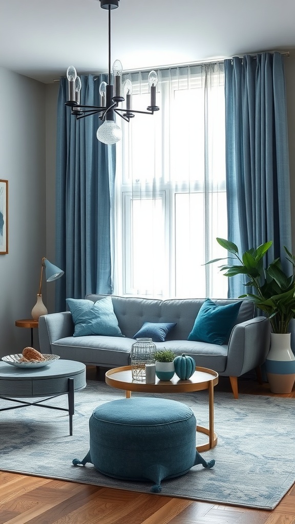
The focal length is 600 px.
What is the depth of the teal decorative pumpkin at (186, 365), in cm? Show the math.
Edge pixels: (184, 354), (184, 380)
Physical size ≈ 15.2 cm
Apparent size = 380 - 354 = 26 px
Distance from the camera = focal length × physical size / apparent size = 600 × 15.2 / 26 = 350.8 cm
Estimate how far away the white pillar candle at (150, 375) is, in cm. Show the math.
Edge pixels: (150, 363), (151, 384)
Physical size ≈ 11.9 cm
Apparent size = √((151 - 150)² + (384 - 363)²) = 21 px
Distance from the camera = focal length × physical size / apparent size = 600 × 11.9 / 21 = 340.0 cm
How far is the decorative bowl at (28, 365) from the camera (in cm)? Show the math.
Edge pixels: (2, 358), (59, 358)
Physical size ≈ 38.2 cm
Apparent size = 59 - 2 = 57 px
Distance from the camera = focal length × physical size / apparent size = 600 × 38.2 / 57 = 402.1 cm
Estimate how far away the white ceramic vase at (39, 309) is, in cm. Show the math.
Edge pixels: (38, 294), (38, 320)
Physical size ≈ 26.3 cm
Apparent size = 320 - 294 = 26 px
Distance from the camera = focal length × physical size / apparent size = 600 × 26.3 / 26 = 606.9 cm
